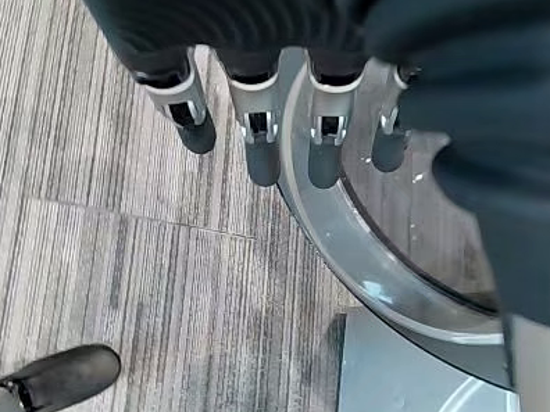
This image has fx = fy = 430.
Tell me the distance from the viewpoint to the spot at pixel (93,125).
64.9 centimetres
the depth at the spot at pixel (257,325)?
64.8 centimetres
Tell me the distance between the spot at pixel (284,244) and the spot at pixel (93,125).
31.7 centimetres
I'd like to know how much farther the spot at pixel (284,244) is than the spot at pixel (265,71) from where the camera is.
58.1 centimetres
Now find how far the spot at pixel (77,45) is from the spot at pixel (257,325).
46.9 centimetres
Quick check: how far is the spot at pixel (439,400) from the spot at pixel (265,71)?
43.7 centimetres
